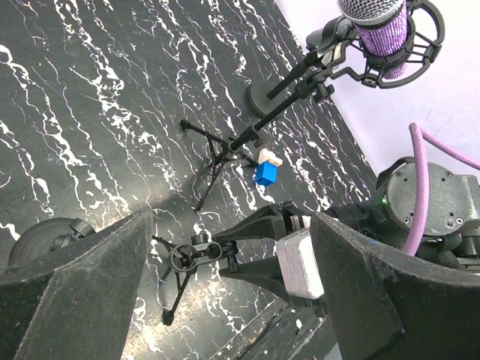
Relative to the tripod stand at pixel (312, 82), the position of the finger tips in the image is lower.
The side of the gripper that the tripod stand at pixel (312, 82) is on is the right.
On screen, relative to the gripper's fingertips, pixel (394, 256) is lower.
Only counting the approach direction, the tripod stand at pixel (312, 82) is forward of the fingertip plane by 23.0 cm.
